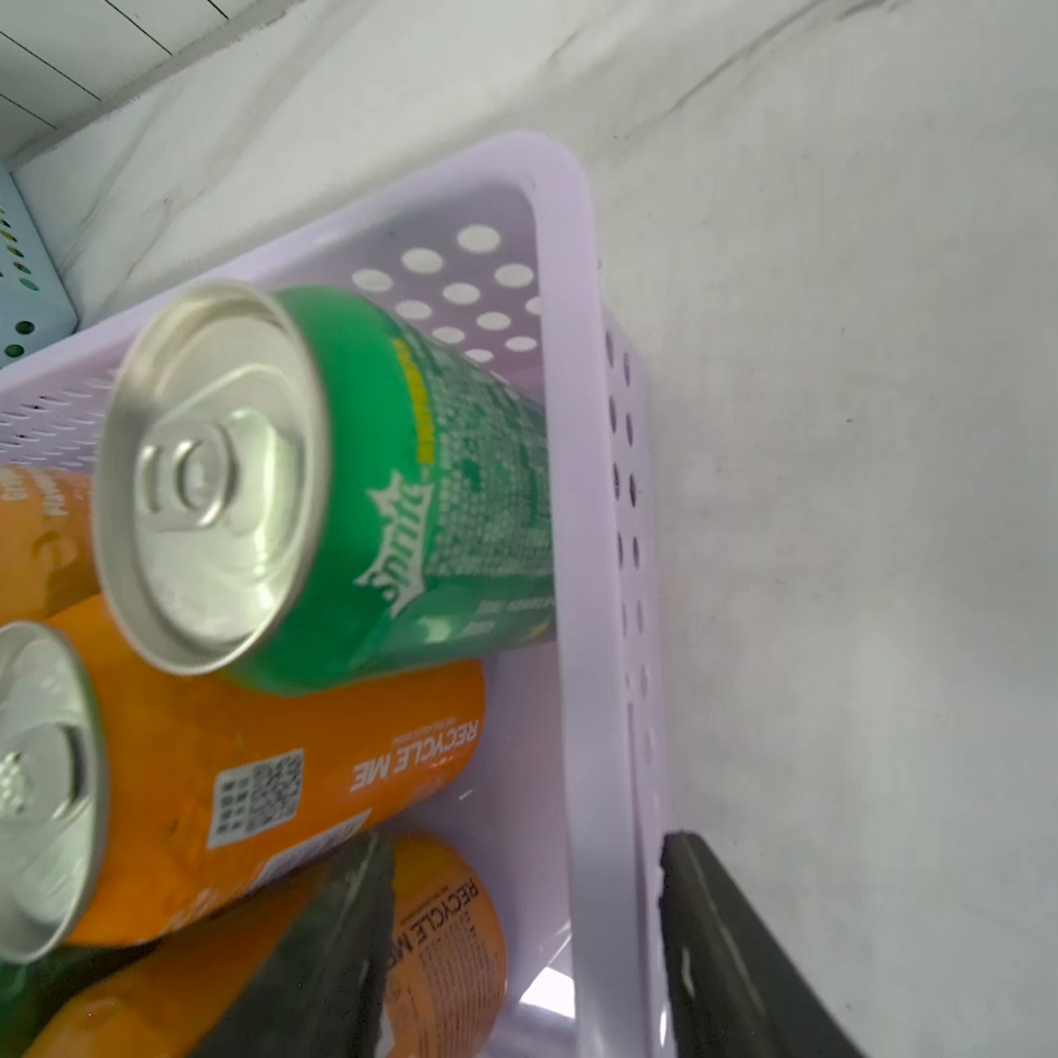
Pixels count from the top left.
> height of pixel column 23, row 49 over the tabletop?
It's 19mm up.
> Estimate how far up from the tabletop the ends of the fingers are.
The tips are 80mm up.
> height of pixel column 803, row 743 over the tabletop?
It's 0mm up.
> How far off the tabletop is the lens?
It's 167mm up.
